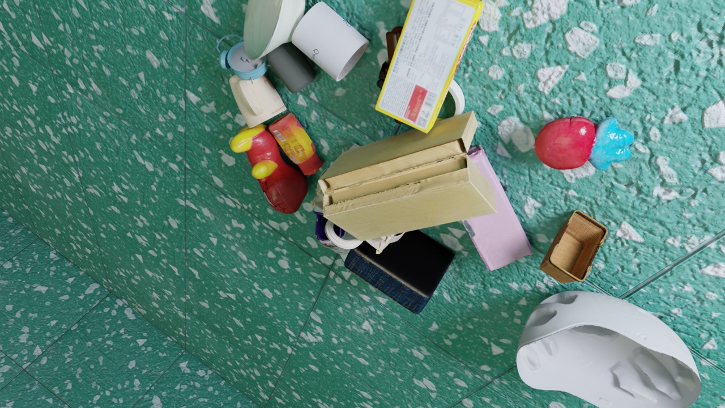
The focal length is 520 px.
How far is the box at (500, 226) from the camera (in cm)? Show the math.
Edge pixels: (469, 149), (522, 257)
True span ≈ 21.7 cm
Span in pixels = √((522 - 469)² + (257 - 149)²) = 120 px
Depth = focal length × true span / span in pixels = 520 × 21.7 / 120 = 94.0 cm
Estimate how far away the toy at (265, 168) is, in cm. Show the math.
Edge pixels: (242, 128), (298, 208)
True span ≈ 21.5 cm
Span in pixels = √((298 - 242)² + (208 - 128)²) = 98 px
Depth = focal length × true span / span in pixels = 520 × 21.5 / 98 = 114.1 cm
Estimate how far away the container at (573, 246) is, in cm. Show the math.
Edge pixels: (590, 216), (557, 280)
True span ≈ 11.8 cm
Span in pixels = √((590 - 557)² + (280 - 216)²) = 72 px
Depth = focal length × true span / span in pixels = 520 × 11.8 / 72 = 85.2 cm
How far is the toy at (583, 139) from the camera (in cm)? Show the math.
Edge pixels: (534, 141), (632, 143)
True span ≈ 14.1 cm
Span in pixels = √((632 - 534)² + (143 - 141)²) = 98 px
Depth = focal length × true span / span in pixels = 520 × 14.1 / 98 = 74.8 cm
